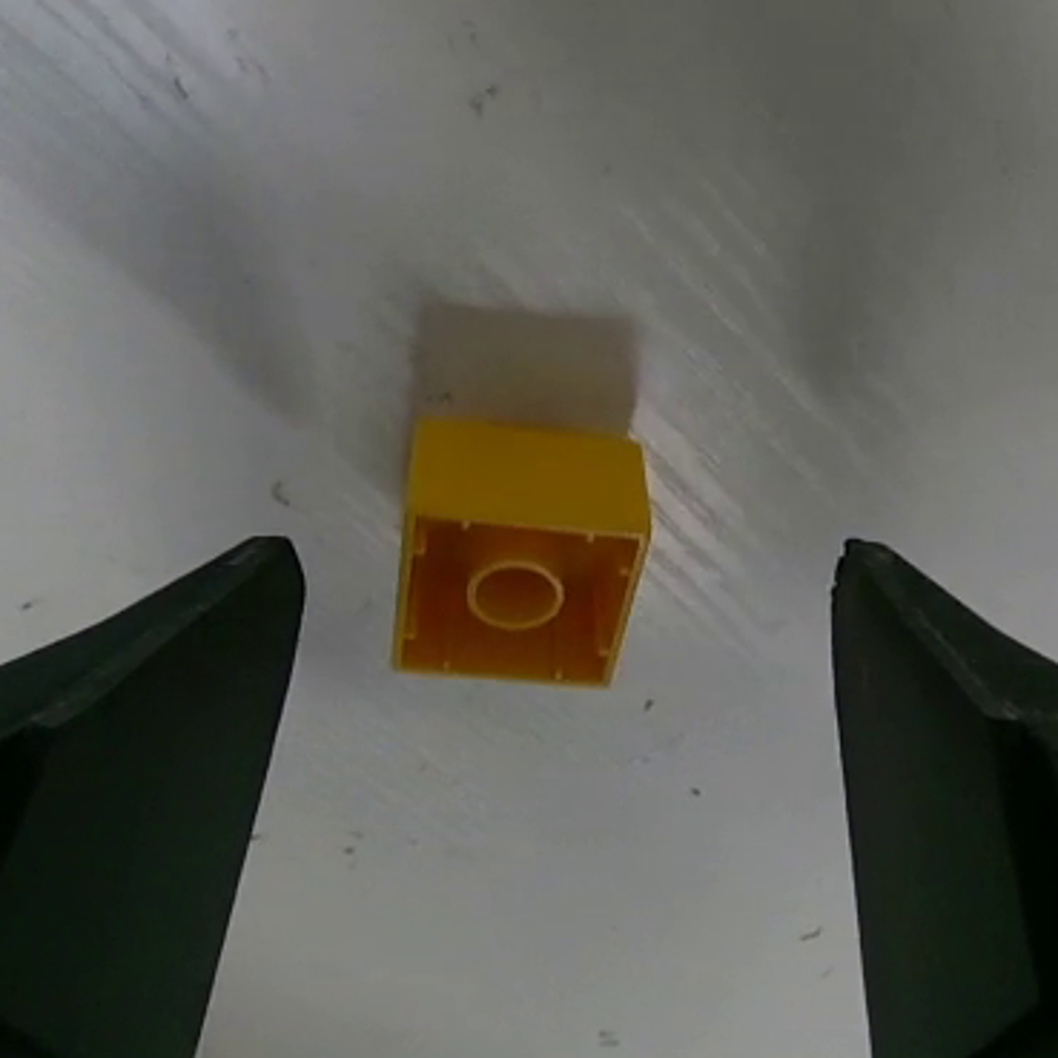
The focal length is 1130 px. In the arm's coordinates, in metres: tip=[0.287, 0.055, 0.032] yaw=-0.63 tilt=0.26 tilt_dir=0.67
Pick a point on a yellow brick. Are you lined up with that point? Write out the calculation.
Yellow brick: pixel (520, 551)
Going straight down, the gripper lands at: (536, 569)
Error right in the picture ≈ -0.002 m
Error up in the picture ≈ 0.002 m
Picture right, in the arm's axes = (cos(yaw), sin(yaw)) = (cos(-0.63), sin(-0.63)) = (0.808, -0.589)
Picture up, in the arm's axes = (-sin(yaw), cos(yaw)) = (0.589, 0.808)
Move = error right × picture right + error up × picture up = -0.002 × (0.808, -0.589) + 0.002 × (0.589, 0.808) = (0.000, 0.003) m
Goal = tip + move = (0.287, 0.055) + (0.000, 0.003) = (0.287, 0.058) m
Length of the move = √(0.000² + 0.003²) = 0.003 m
Lined up (within 0.02 m)? 0.003 < 0.02, so yes
